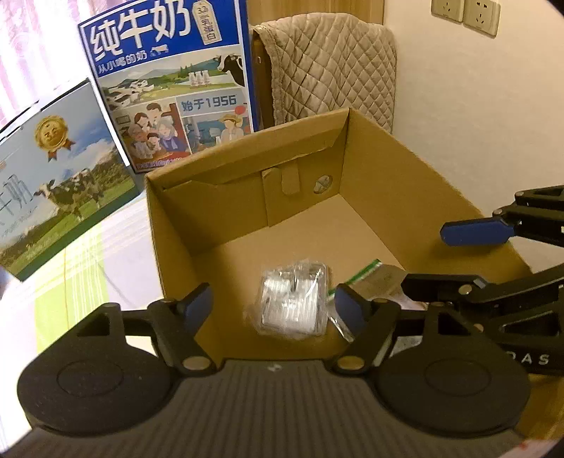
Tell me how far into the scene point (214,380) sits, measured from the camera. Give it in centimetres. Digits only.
5.3

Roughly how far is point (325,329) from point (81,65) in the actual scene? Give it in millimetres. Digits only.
448

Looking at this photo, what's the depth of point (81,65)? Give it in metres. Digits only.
0.239

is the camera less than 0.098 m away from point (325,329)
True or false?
False.

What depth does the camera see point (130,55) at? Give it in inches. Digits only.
9.6

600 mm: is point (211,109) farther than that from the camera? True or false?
False.

